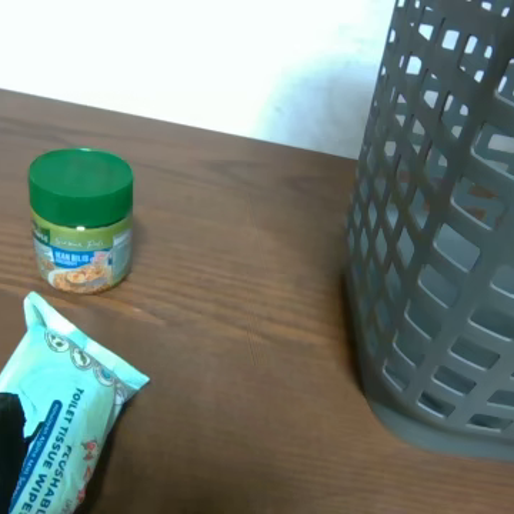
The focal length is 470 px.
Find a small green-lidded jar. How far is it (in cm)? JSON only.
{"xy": [80, 177], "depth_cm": 29.7}
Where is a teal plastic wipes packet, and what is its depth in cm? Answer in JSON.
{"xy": [73, 383], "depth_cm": 22.4}
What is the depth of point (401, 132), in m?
0.255
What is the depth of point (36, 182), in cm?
28.4
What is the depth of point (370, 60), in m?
0.544
